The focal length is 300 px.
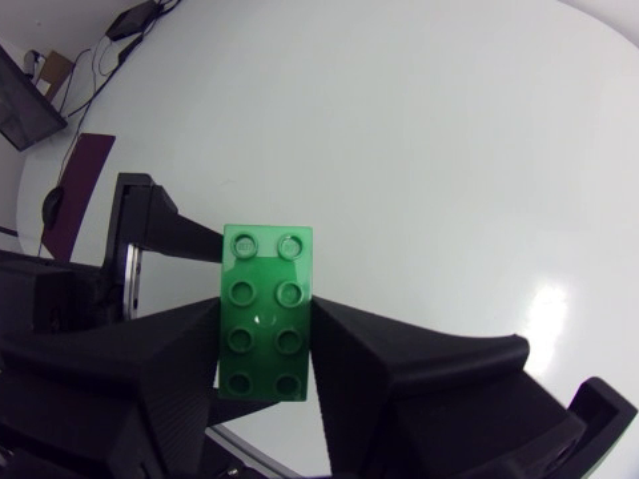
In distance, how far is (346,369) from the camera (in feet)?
0.22

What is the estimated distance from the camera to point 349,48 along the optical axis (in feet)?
1.32

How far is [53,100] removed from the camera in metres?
0.88

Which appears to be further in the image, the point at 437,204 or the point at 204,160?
the point at 204,160

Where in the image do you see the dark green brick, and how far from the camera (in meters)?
[269,281], 0.103 meters

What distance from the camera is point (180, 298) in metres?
0.40

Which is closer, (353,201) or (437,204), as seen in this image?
(437,204)

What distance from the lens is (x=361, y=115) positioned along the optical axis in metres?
0.37

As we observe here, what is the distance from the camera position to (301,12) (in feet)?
1.50

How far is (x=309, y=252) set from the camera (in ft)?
0.35

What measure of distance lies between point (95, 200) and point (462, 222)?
691 millimetres

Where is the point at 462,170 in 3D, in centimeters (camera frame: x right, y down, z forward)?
(16.9, -7.6, 32.0)

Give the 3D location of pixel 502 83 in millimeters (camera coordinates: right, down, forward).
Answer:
(261, -203, 319)

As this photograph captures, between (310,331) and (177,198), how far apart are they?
16.52 inches

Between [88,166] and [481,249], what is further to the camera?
[88,166]

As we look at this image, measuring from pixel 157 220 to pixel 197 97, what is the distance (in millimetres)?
459

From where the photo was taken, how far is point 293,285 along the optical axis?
104 mm

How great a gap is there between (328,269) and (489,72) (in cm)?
35.0
